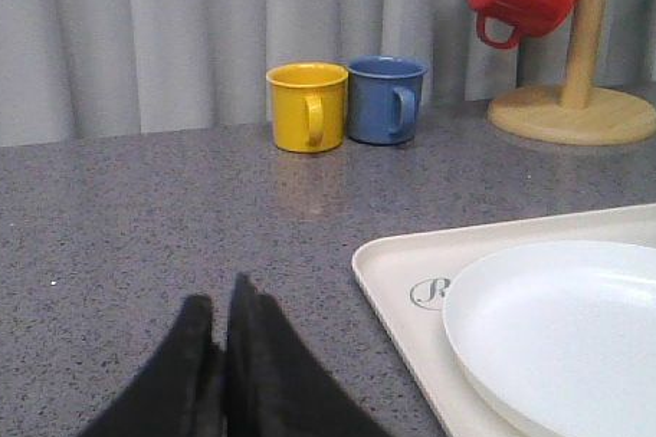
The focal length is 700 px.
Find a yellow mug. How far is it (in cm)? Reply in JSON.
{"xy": [310, 89], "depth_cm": 62.5}
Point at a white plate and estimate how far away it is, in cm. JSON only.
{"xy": [568, 331], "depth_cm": 39.0}
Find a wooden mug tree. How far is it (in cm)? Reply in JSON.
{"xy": [579, 111], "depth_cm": 68.9}
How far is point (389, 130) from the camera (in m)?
0.657
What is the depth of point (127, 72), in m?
0.720
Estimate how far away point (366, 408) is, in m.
0.358
